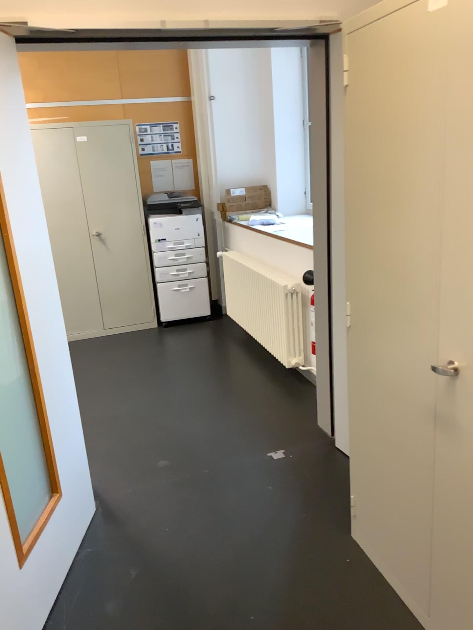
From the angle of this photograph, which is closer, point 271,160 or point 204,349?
point 204,349

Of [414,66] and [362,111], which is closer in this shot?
[414,66]

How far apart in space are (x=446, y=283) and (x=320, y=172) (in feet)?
4.36

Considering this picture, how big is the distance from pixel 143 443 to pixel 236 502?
787mm

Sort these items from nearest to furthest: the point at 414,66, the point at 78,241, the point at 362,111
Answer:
1. the point at 414,66
2. the point at 362,111
3. the point at 78,241

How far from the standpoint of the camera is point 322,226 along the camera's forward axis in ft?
8.57

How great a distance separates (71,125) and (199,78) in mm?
1248

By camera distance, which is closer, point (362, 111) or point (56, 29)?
point (362, 111)

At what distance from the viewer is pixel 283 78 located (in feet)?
15.4

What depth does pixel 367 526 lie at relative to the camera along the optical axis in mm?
1998

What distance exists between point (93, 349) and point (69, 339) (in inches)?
14.2

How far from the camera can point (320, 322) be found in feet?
9.06

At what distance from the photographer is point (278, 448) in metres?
2.82

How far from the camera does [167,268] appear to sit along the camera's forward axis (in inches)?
192

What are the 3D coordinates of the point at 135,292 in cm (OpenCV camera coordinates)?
(-94, -14, 495)

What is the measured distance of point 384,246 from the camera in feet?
5.18

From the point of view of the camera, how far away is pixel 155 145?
475 cm

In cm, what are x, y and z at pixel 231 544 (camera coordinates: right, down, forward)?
(-2, 96, 213)

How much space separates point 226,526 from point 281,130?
12.0ft

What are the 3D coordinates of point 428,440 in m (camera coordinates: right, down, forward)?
(0.56, 0.38, 1.51)

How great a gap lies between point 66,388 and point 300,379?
192cm

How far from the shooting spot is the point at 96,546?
2166mm

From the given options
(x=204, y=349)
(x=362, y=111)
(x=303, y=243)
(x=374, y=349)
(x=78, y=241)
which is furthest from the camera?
(x=78, y=241)
